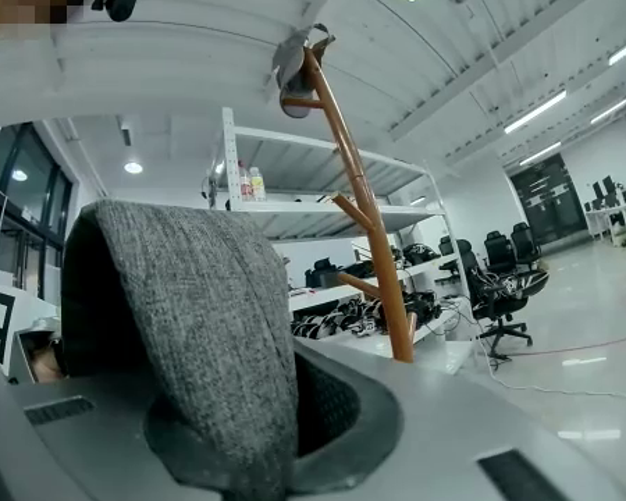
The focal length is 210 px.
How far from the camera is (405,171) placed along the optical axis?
182.7 centimetres

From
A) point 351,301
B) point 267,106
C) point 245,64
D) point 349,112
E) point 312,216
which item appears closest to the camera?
point 312,216

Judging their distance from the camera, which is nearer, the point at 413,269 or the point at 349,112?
the point at 413,269

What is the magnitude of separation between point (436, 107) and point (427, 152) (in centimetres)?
144.7

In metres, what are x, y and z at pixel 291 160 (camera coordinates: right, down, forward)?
(-0.128, -0.576, 1.266)

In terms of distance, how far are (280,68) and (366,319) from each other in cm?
149.4

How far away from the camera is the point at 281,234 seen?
1397mm

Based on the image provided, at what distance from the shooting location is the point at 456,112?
2.453 metres

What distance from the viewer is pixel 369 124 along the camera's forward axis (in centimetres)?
255.8

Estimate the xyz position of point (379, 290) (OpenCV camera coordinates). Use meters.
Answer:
(0.106, 0.064, 0.335)

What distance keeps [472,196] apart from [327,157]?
4.999 m

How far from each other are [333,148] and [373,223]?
1049mm

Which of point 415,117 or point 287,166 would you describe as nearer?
point 287,166

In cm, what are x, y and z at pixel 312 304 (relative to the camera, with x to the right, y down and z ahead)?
(0.0, 21.8, 84.7)

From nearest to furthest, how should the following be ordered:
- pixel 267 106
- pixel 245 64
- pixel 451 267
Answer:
pixel 245 64 < pixel 267 106 < pixel 451 267

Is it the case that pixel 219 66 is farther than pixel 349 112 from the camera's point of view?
No

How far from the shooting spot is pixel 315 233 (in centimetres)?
158.1

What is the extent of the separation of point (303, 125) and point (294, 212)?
5.835 feet

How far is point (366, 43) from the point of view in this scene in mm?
1368

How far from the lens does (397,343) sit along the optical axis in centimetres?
31.3

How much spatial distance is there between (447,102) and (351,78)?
1309 mm

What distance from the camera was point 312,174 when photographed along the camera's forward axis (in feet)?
4.972

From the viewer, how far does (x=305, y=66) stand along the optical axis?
40.0 cm
